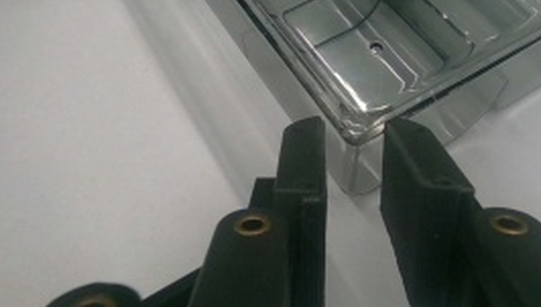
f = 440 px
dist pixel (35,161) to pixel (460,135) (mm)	146
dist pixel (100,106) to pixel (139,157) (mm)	27
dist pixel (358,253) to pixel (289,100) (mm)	51
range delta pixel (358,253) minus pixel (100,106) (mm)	-31
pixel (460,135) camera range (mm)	150
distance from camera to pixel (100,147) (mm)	157
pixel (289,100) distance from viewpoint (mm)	131
